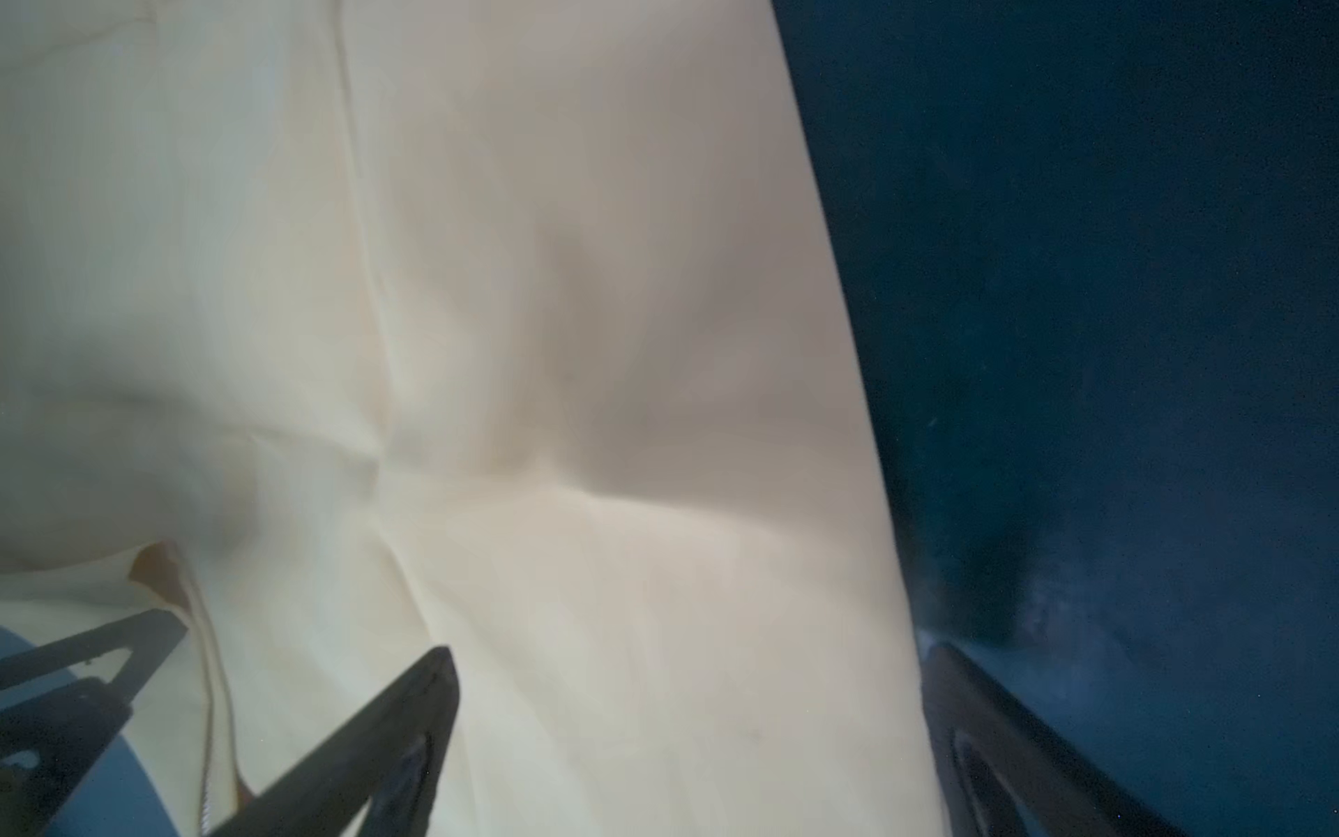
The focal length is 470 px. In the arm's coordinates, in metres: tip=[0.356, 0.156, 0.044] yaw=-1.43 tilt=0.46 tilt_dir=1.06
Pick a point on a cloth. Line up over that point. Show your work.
Cloth: pixel (425, 335)
Spot straight below the gripper: (722, 591)
Error right in the image ≈ -0.085 m
Error up in the image ≈ 0.061 m
Image right, in the arm's axes = (cos(yaw), sin(yaw)) = (cos(-1.43), sin(-1.43)) = (0.140, -0.990)
Image up, in the arm's axes = (-sin(yaw), cos(yaw)) = (0.990, 0.140)
Move = error right × image right + error up × image up = -0.085 × (0.140, -0.990) + 0.061 × (0.990, 0.140) = (0.048, 0.093) m
Target = tip + move = (0.356, 0.156) + (0.048, 0.093) = (0.404, 0.249) m
Distance to move = √(0.048² + 0.093²) = 0.105 m
Lined up already (within 0.02 m)? 0.105 ≥ 0.02, so no
